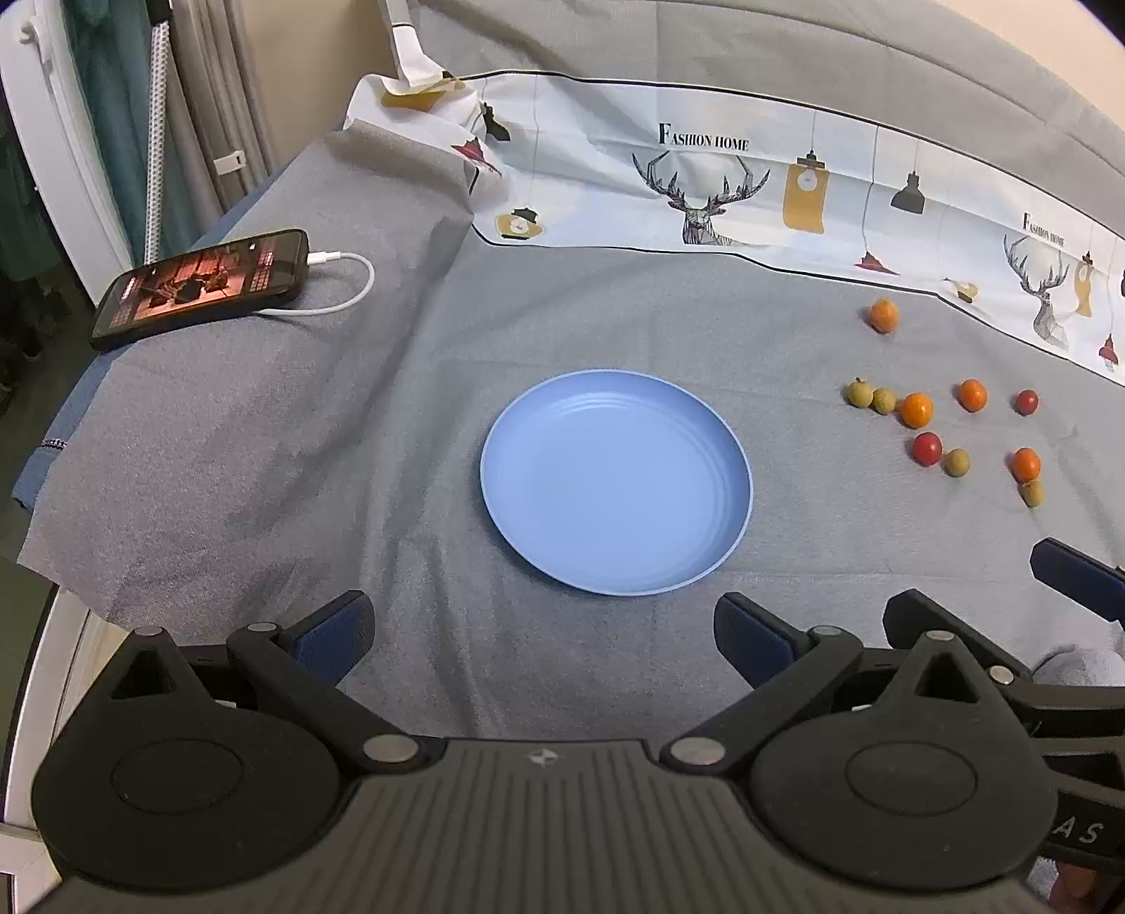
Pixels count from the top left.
Looking at the phone and the blue plate, the one further back is the blue plate.
The red fruit at column 927, row 446 lies at roughly 39.8 cm from the camera.
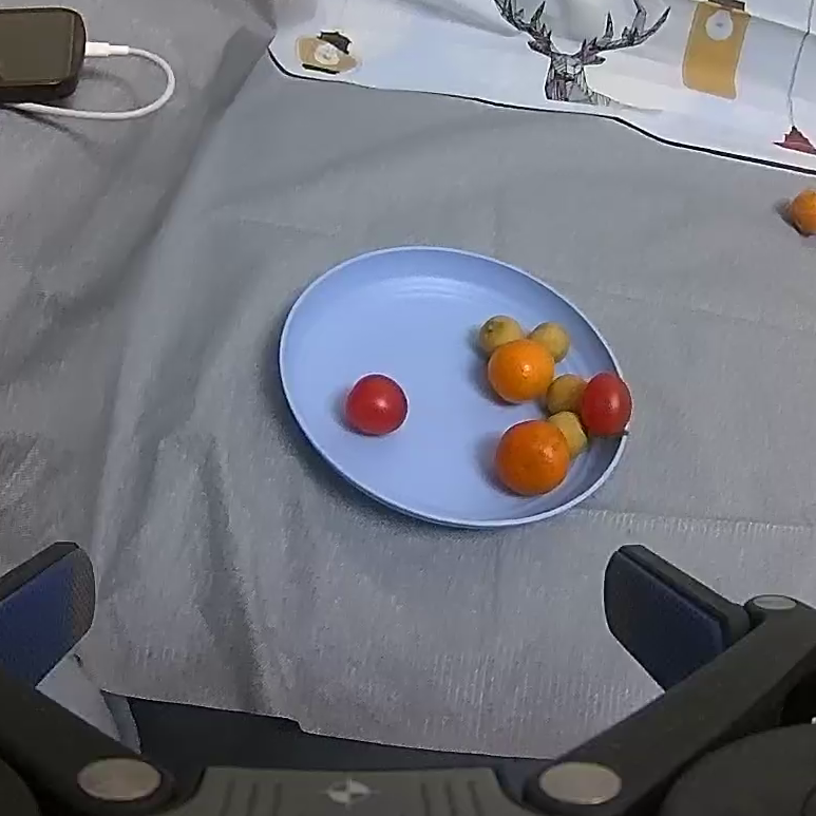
Looking at the orange fruit at column 532, row 458 and the blue plate, the one further back is the blue plate.
The yellow fruit at column 567, row 392 lies at roughly 42.9 cm from the camera.
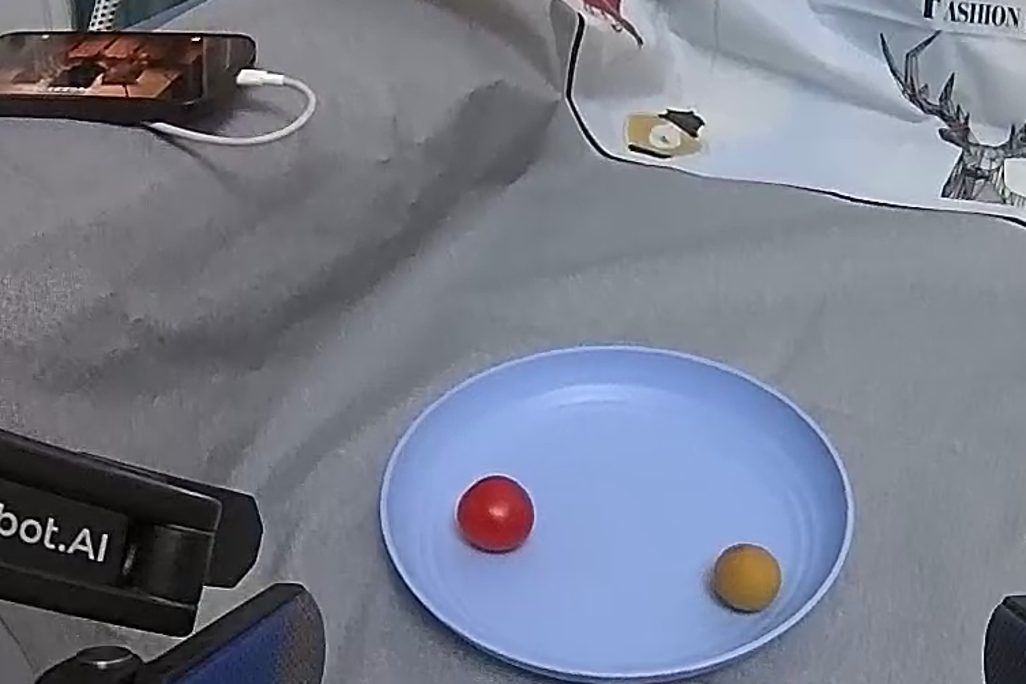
The grey cloth at column 252, row 320 lies at roughly 46.1 cm from the camera.
